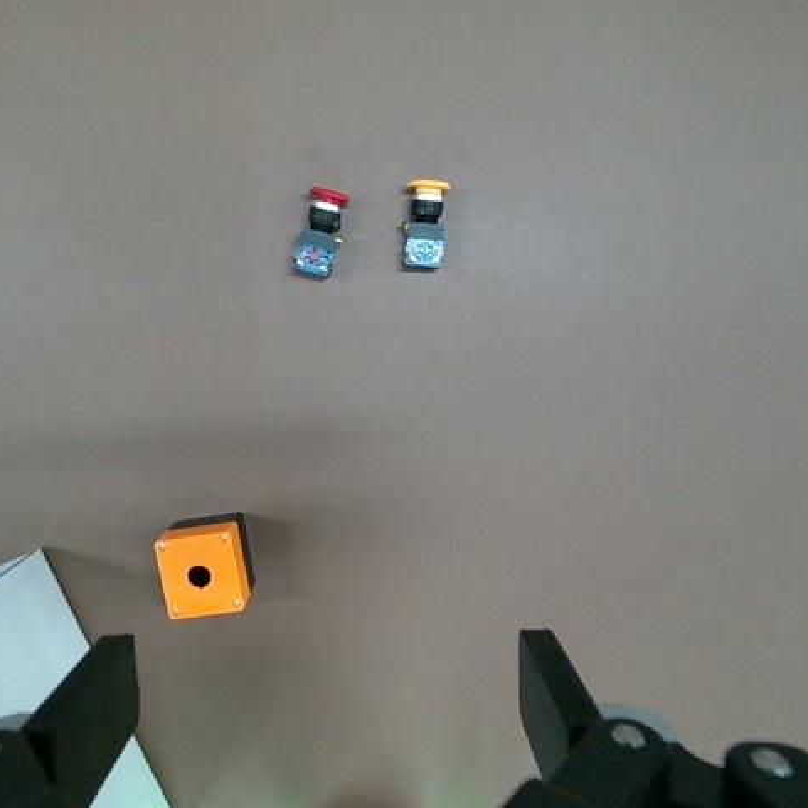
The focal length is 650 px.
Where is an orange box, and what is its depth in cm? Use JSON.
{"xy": [204, 554], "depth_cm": 60.0}
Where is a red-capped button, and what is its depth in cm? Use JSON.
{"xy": [324, 194], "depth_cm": 58.9}
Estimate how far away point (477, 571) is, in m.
0.666
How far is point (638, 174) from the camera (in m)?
0.610
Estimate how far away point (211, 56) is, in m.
0.597
